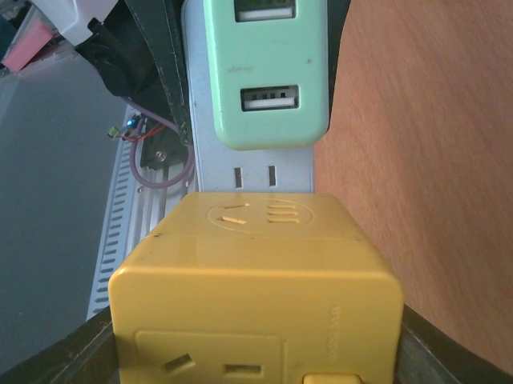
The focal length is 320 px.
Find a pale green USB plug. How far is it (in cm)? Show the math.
Position in the image: (268, 44)
Endpoints: (210, 75), (327, 72)
Size in pixels = √((327 - 210)² + (75 - 72)²) = 117 px
True size ≈ 3.3 cm
Distance = focal length · true size / size in pixels = 320 · 3.3 / 117 = 9.0 cm
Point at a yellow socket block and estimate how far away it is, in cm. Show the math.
Position in the image: (255, 288)
Endpoints: (109, 288), (400, 288)
Size in pixels = 400 - 109 = 291 px
True size ≈ 6.0 cm
Distance = focal length · true size / size in pixels = 320 · 6.0 / 291 = 6.6 cm
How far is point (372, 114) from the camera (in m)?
0.331
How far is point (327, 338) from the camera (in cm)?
6.6
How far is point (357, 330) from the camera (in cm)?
6.6
